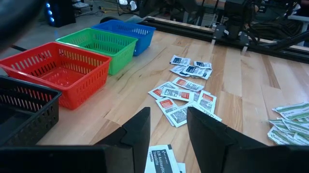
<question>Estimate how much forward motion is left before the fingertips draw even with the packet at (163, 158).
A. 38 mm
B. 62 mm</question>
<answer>B</answer>
